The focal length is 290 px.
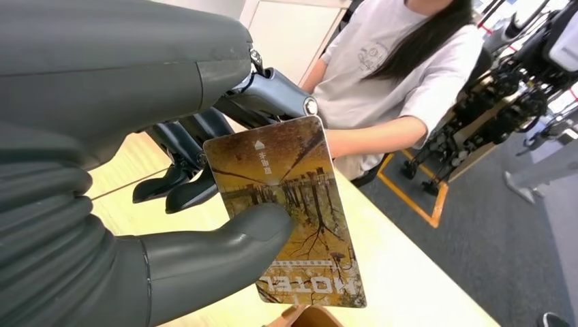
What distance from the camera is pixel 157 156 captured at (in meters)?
0.408

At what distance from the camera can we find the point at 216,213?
0.391m

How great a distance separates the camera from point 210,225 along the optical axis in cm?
37.6

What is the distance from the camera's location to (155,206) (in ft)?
1.184

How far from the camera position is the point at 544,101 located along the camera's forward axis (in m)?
1.463
